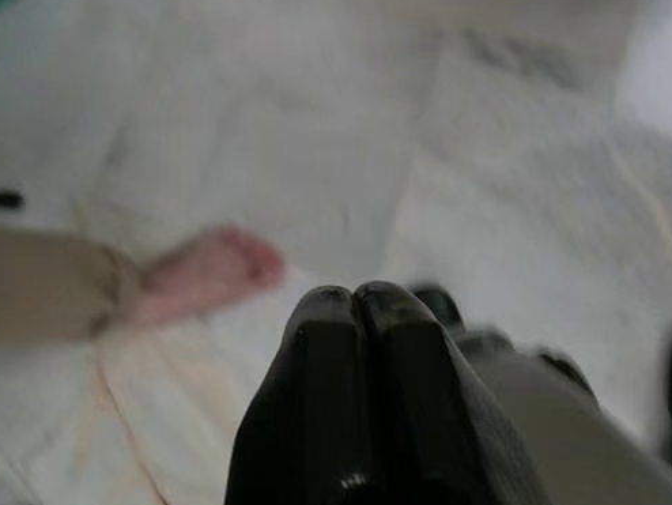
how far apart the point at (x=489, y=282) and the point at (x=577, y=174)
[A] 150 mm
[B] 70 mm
A
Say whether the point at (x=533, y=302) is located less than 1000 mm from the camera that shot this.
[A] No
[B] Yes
B
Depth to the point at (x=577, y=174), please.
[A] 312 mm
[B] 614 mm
B
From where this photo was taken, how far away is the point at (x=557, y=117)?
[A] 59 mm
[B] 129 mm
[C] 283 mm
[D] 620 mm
D
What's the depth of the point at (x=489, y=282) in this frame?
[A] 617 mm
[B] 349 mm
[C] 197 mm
A
